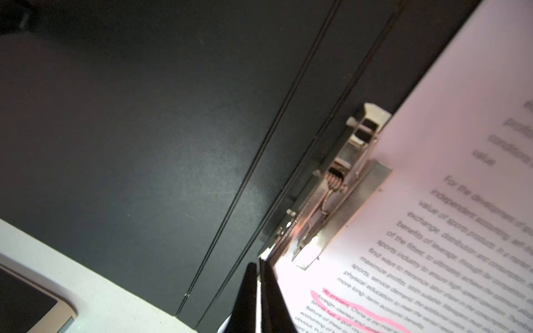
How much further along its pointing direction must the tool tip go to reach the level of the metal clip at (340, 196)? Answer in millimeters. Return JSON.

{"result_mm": 13}

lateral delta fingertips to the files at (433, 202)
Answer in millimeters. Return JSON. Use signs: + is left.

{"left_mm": -82}

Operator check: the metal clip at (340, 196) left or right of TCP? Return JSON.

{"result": "right"}

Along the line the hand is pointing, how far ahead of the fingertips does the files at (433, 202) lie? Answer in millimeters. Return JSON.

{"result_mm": 7}

